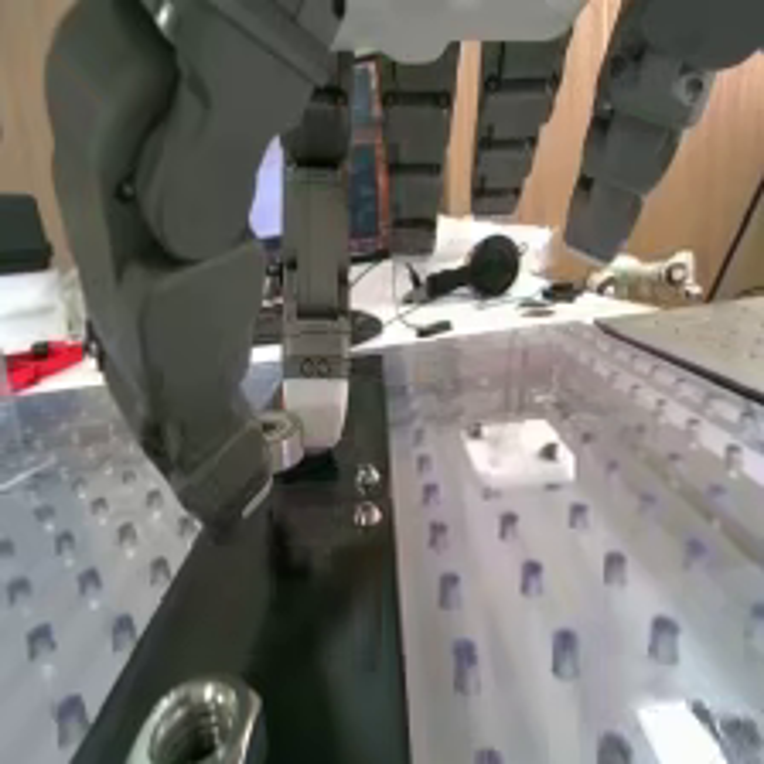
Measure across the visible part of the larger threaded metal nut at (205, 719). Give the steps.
Physical span ≈ 1.9 cm
Endpoints: (148, 719), (264, 719)
Apparent span = 264 - 148 = 116 px
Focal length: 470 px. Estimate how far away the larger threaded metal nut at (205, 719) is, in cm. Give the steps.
Distance from the camera = focal length · physical span / apparent span = 470 · 1.9 / 116 = 7.7 cm
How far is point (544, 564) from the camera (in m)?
0.141
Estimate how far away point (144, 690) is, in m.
0.105
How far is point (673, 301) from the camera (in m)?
2.672
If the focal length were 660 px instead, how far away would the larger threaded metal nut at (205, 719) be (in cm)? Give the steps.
Distance from the camera = focal length · physical span / apparent span = 660 · 1.9 / 116 = 10.8 cm
